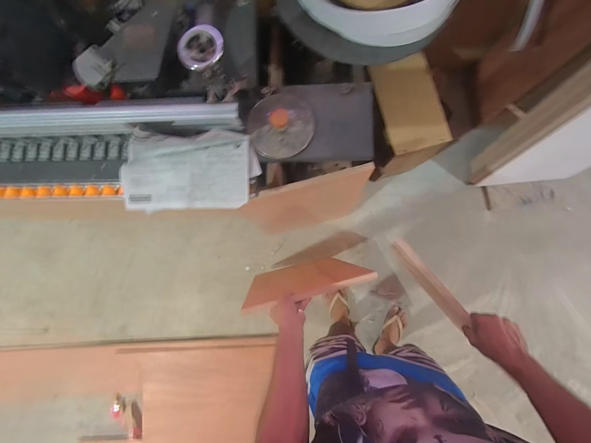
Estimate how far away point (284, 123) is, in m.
0.598
